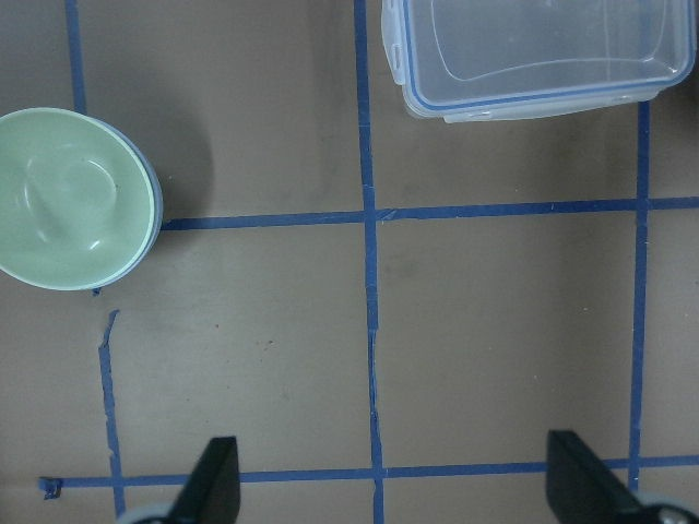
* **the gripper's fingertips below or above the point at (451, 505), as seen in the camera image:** above
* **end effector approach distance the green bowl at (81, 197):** 28.4 centimetres
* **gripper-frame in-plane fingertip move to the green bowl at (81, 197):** 24.4 centimetres to the left, 8.2 centimetres up
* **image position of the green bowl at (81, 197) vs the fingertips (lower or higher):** higher
